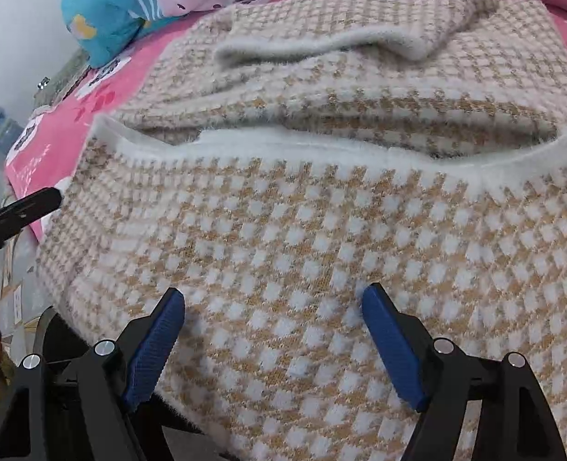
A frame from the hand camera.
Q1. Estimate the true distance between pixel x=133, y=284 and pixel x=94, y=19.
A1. about 80.5 cm

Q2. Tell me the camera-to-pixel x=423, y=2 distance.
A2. about 16.2 cm

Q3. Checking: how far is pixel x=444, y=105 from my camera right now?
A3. about 11.0 cm

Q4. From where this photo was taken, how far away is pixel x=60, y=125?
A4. about 48.0 cm

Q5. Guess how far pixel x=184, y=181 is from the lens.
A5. about 16.6 cm

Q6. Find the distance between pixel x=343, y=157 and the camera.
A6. about 13.1 cm

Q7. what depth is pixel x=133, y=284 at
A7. about 14.5 cm

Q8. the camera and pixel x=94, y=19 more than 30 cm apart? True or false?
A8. true

